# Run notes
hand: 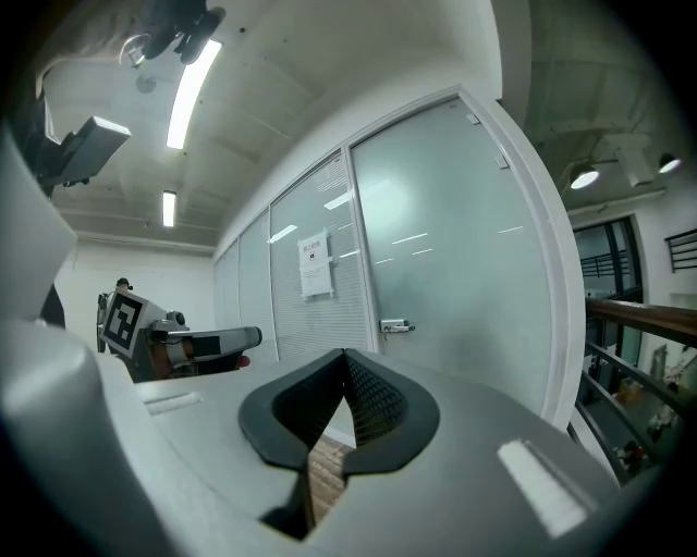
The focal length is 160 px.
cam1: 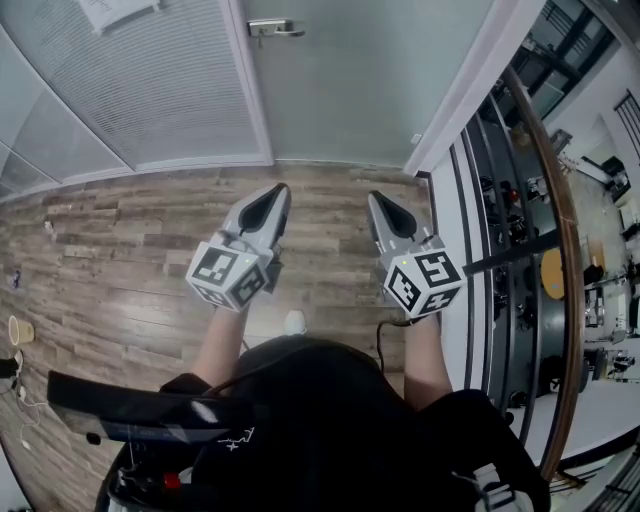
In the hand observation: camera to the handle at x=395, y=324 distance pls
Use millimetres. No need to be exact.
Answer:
827
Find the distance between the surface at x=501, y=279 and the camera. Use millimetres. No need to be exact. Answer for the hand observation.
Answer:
549
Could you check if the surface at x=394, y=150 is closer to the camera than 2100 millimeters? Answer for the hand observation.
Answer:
Yep.
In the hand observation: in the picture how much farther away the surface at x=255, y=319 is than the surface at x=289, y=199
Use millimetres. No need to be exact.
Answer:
332
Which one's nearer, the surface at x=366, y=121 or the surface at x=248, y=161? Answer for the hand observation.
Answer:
surface at x=366, y=121
